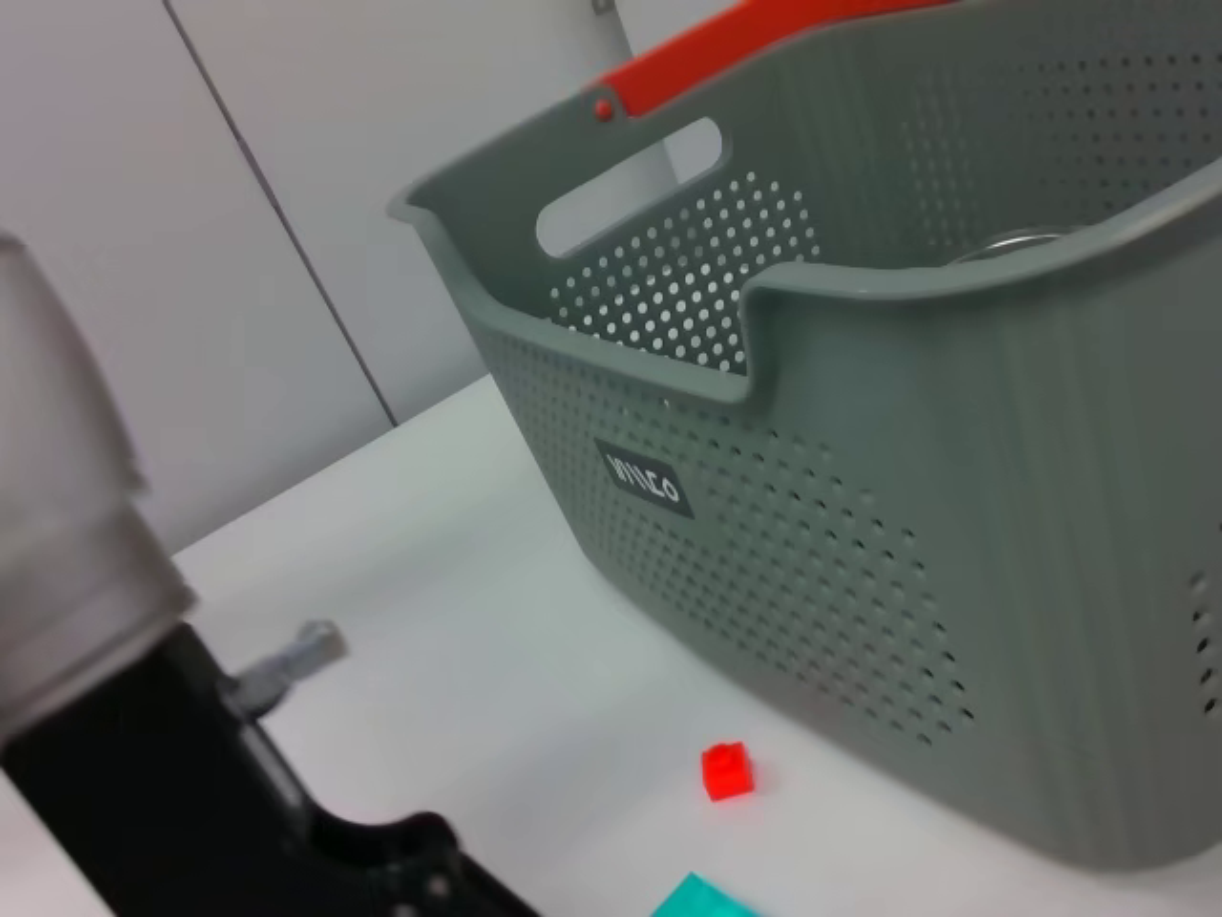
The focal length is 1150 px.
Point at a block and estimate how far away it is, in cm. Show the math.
Pixel: (726, 770)
Edge pixels: (723, 742), (731, 796)
Span in pixels = sqrt((731 - 723)^2 + (796 - 742)^2) = 55 px
Actual span: about 1.8 cm
Distance = focal length * actual span / span in pixels = 1150 * 1.8 / 55 = 37.6 cm
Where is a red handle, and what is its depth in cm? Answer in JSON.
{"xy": [764, 39], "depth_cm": 55.7}
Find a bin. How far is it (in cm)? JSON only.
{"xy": [917, 497], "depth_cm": 26.7}
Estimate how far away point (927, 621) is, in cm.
29.7
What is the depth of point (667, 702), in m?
0.452
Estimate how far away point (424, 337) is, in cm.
82.6
